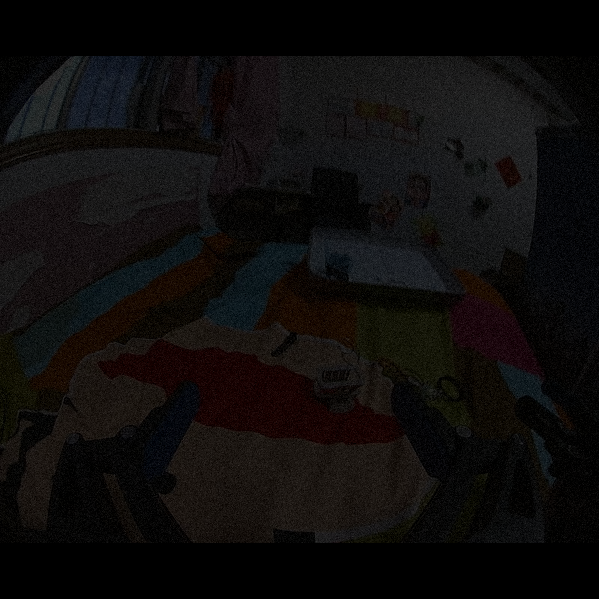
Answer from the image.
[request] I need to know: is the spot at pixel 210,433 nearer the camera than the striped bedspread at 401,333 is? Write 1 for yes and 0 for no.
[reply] 1
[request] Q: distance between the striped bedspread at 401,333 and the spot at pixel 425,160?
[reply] 225.7 cm
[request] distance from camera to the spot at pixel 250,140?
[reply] 128.2 cm
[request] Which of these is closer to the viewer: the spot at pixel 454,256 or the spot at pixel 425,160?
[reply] the spot at pixel 425,160
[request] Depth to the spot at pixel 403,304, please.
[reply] 43.0 cm
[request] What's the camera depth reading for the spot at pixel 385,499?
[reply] 16.7 cm
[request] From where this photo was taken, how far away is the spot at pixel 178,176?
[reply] 84.3 cm
